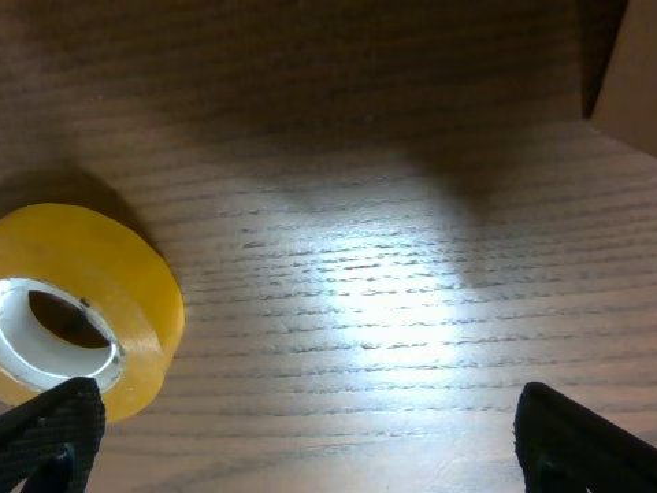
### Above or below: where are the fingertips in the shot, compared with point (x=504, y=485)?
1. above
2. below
1

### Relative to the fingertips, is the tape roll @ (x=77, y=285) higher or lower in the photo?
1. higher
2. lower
1

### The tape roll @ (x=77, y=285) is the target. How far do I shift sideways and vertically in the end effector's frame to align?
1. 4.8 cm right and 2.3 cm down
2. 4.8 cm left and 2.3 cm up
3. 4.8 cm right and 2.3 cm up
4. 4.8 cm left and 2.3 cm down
2

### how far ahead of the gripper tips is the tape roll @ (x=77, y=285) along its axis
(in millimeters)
11 mm

